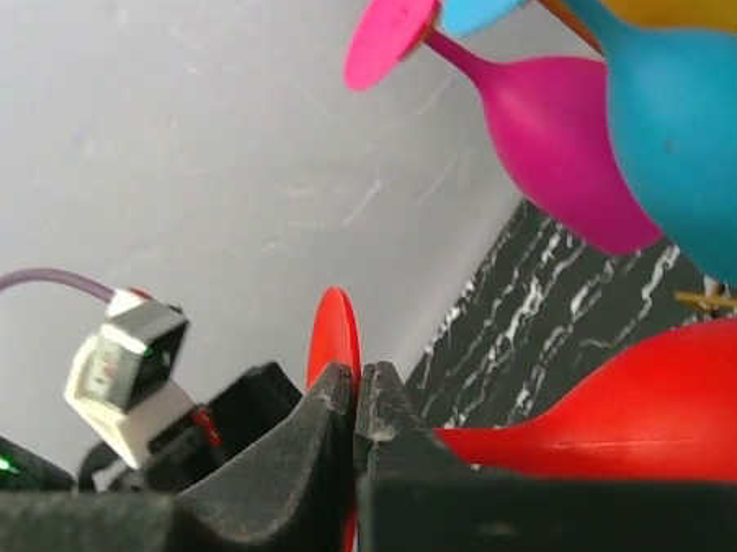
camera-to-point (59, 201) minus camera-to-point (585, 446)? Measure in centimetres.
Answer:
50.4 cm
Point (566, 72) and point (701, 420): which of them is farther from the lens?
Answer:
point (566, 72)
Give me the range from the camera to point (634, 461). Measure in centimetres.
Answer:
11.8 cm
Depth reading at point (361, 378)? Measure in centimetres.
Answer:
13.1 cm
How far are point (566, 72) and point (330, 77) from each other? Measure in centimetres.
Answer:
35.9 cm
please estimate depth for point (330, 77)
Measure in centimetres.
Answer:
64.9 cm
Say how far point (585, 446) is from point (701, 420). Measure in centimetres.
Answer:
2.0 cm
